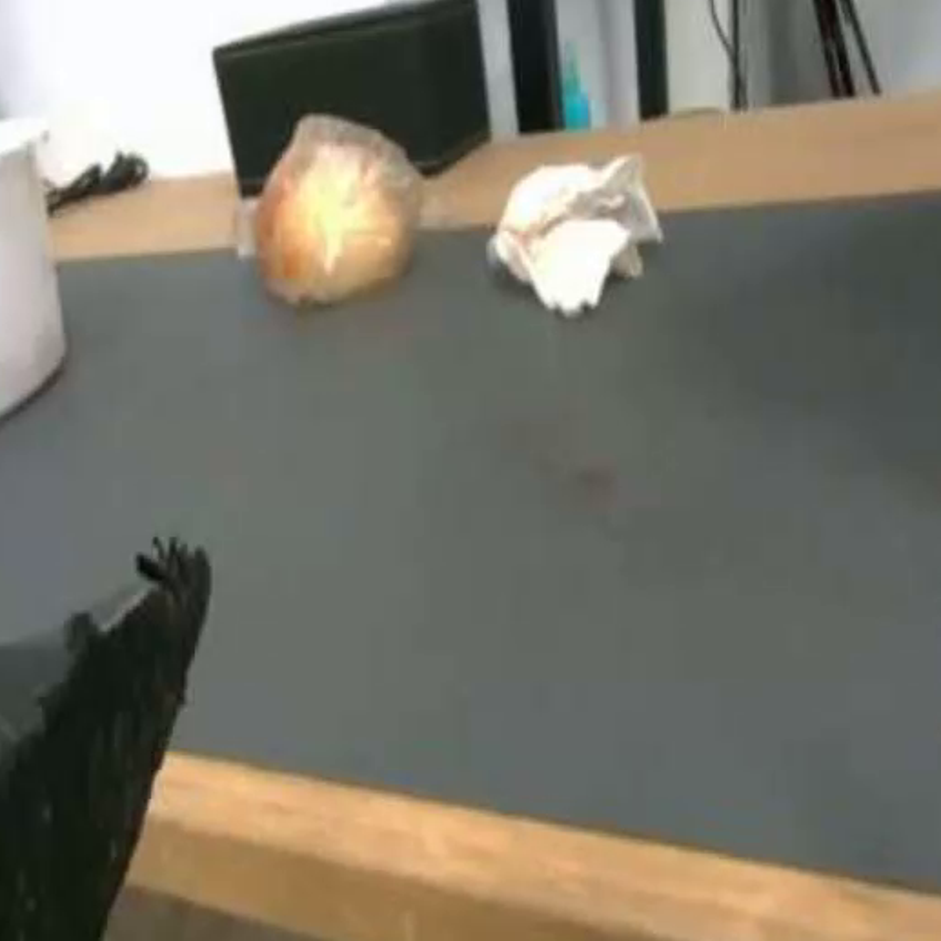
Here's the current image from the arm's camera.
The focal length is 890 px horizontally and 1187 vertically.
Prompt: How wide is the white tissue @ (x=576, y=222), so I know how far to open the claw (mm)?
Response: about 87 millimeters

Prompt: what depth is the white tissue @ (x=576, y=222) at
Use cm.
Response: about 44.2 centimeters

